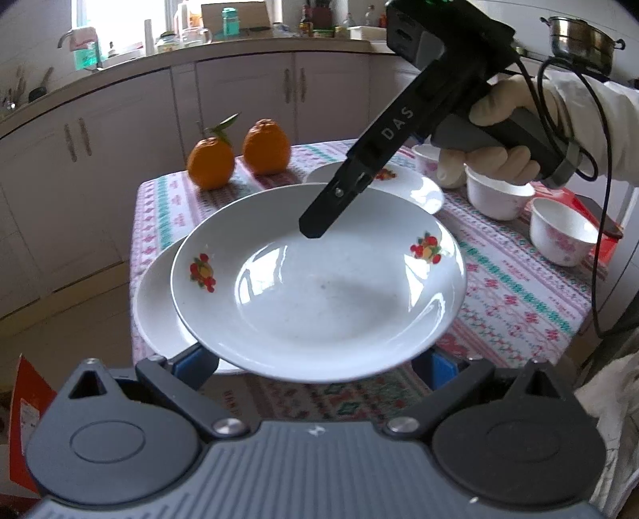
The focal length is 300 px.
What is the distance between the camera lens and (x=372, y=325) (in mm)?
166

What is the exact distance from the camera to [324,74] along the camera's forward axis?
3.388 ft

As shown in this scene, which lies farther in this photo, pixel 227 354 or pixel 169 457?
pixel 227 354

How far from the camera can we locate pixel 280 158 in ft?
1.50

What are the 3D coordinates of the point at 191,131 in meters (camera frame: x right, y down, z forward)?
(-0.449, -0.492, 0.923)

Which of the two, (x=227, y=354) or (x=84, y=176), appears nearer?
(x=227, y=354)

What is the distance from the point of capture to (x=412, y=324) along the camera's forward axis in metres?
0.15

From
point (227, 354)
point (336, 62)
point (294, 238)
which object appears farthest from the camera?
point (336, 62)

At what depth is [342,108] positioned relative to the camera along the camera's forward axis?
3.838 feet

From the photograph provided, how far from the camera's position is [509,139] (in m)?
0.16

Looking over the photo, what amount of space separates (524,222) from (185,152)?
1.05m

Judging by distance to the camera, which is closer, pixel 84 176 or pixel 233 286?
pixel 233 286

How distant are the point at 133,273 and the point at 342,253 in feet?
0.77

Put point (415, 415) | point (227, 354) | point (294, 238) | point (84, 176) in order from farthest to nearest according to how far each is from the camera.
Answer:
point (84, 176) > point (294, 238) > point (227, 354) > point (415, 415)

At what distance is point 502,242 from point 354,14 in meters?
1.44

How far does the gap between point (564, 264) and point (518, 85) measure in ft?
0.79

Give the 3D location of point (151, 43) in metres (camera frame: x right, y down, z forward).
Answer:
(-0.752, -1.026, 0.899)

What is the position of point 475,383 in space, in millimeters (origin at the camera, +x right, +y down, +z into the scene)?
(48, 35, 76)

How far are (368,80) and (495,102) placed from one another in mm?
1243

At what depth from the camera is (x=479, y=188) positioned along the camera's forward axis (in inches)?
13.80

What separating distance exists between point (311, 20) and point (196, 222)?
4.877 feet

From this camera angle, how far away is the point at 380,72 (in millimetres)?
1070

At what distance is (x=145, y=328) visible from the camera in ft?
0.61
